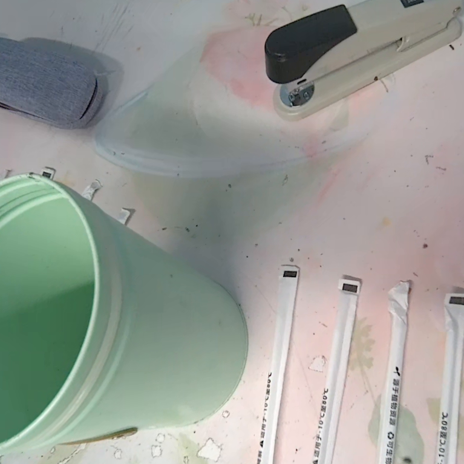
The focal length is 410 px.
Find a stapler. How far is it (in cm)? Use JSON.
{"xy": [337, 49], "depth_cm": 29.4}
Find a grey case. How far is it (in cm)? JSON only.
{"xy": [31, 79], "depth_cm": 38.3}
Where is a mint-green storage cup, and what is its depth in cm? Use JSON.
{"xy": [132, 336], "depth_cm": 17.3}
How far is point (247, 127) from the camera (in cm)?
35.1
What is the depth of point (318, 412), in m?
0.28
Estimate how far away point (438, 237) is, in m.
0.29
